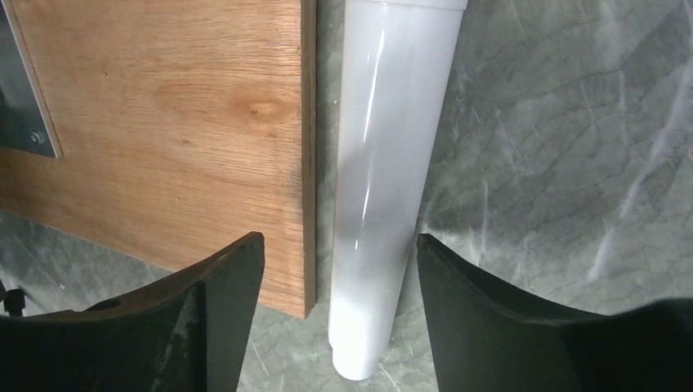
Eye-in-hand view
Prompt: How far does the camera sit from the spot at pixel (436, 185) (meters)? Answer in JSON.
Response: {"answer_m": 0.150}

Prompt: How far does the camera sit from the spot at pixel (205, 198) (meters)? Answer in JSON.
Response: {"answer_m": 0.186}

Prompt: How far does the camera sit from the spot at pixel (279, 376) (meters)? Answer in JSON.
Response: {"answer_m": 0.251}

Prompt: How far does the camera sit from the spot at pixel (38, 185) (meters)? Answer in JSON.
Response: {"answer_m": 0.244}

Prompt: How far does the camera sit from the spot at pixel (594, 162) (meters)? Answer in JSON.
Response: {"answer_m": 0.124}

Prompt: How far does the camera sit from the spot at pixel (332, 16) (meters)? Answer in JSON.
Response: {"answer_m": 0.134}

